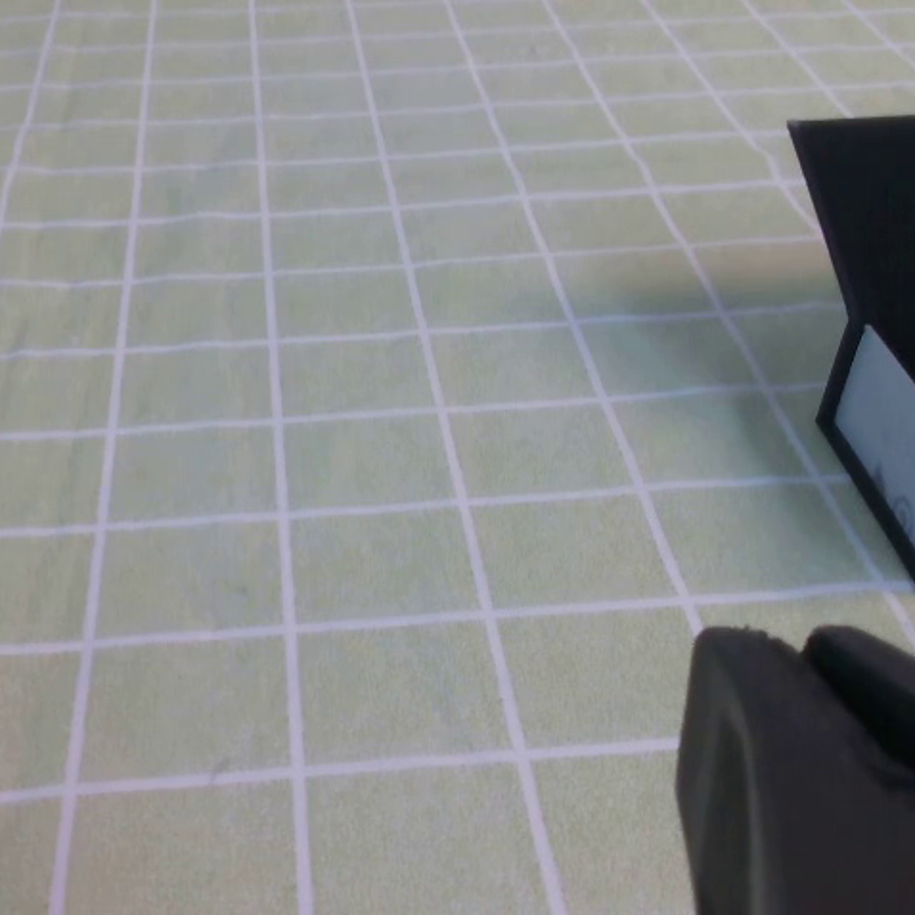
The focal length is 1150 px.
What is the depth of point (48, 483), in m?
0.331
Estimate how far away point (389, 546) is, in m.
0.309
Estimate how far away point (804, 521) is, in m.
0.313
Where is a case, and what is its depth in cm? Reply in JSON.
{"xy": [898, 284], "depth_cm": 30.4}
